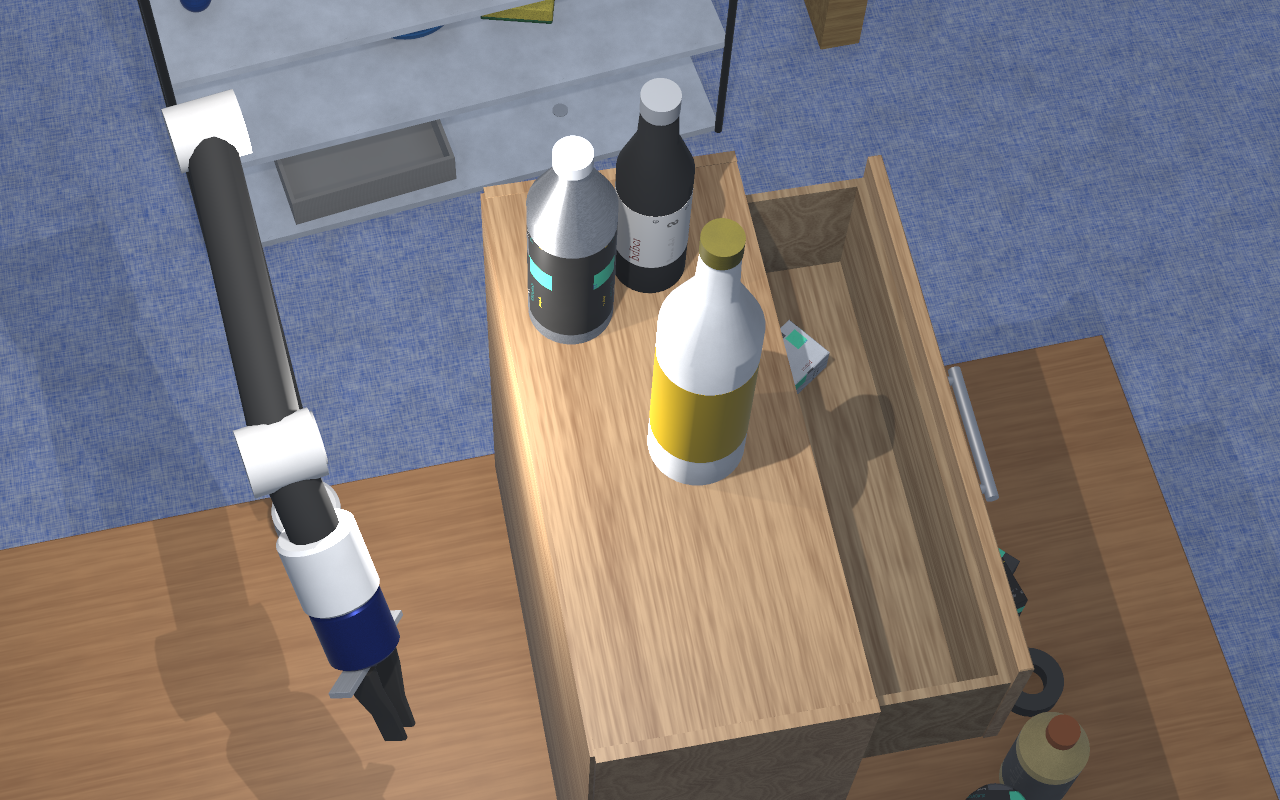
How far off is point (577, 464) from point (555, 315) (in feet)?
0.39

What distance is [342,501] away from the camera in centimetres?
222.0

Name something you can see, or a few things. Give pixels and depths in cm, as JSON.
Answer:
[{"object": "bottle", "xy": [1046, 757], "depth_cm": 199.5}]

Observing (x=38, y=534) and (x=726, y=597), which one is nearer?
(x=726, y=597)

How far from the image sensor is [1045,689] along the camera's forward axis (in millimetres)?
2132

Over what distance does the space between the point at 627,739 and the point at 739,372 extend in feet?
0.93

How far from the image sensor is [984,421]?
228.9cm

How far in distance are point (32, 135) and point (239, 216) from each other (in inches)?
70.98

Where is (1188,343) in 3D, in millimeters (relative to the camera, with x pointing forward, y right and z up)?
(3229, 819, 84)

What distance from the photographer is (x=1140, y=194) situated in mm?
3349

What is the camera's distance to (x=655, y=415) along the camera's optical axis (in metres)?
1.61

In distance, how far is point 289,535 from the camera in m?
1.63

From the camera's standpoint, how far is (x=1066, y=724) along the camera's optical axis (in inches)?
78.03

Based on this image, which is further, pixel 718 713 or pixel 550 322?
pixel 550 322

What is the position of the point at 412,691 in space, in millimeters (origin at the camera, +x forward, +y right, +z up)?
(2128, -224, -287)

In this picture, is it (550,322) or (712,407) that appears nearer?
(712,407)

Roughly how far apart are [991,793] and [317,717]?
652 millimetres

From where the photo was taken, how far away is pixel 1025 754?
201.0 cm
